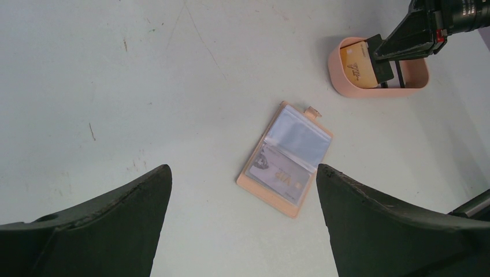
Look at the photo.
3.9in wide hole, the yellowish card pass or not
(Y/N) Y
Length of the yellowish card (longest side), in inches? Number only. 3.2
